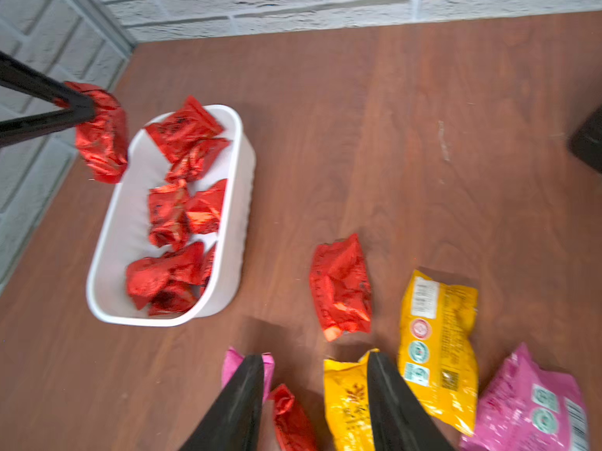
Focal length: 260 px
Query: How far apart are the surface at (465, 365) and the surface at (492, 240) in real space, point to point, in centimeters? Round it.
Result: 12 centimeters
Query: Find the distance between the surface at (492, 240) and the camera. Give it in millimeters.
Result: 244 millimeters
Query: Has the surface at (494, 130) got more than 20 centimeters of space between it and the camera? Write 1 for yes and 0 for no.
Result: 1
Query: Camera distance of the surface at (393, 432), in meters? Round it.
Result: 0.07 meters
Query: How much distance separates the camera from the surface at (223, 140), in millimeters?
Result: 359 millimeters
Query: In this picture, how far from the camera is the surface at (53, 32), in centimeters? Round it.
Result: 53 centimeters
